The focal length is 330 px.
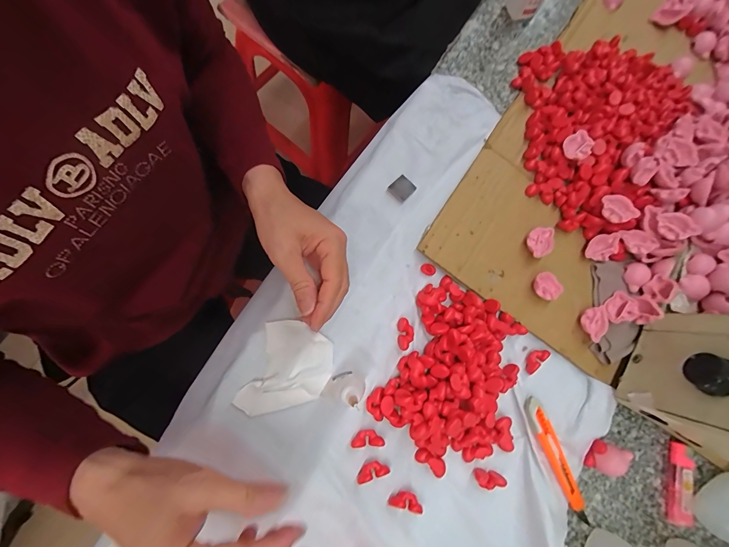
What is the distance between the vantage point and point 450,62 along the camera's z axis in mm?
402

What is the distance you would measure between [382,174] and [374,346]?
7.24 inches

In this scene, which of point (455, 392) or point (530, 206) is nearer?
point (455, 392)

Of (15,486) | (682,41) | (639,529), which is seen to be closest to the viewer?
(15,486)

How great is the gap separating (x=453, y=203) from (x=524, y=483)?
11.58 inches

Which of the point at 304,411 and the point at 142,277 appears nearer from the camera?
the point at 304,411

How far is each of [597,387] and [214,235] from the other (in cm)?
46.1

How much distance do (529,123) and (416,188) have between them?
0.160 m

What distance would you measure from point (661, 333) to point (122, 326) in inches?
22.13

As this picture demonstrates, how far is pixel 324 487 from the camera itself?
1.009 feet

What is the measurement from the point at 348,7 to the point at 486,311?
18.34 inches

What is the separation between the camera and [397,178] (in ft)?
1.178

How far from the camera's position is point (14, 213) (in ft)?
0.630

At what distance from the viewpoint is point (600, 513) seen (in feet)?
1.120

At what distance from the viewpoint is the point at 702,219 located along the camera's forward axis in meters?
0.347

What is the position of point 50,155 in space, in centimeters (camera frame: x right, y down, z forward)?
(-18.6, -7.0, 19.6)

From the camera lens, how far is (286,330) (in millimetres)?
322

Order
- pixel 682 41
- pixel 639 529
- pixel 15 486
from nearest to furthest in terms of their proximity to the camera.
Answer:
pixel 15 486
pixel 639 529
pixel 682 41

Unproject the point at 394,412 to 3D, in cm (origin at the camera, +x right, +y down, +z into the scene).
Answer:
(2.8, 13.3, 31.6)

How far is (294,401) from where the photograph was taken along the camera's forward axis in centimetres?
31.7

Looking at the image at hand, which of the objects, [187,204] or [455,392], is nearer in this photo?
[455,392]

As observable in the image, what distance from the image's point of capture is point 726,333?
286 millimetres

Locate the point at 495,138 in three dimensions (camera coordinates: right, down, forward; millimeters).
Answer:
(152, -158, 386)
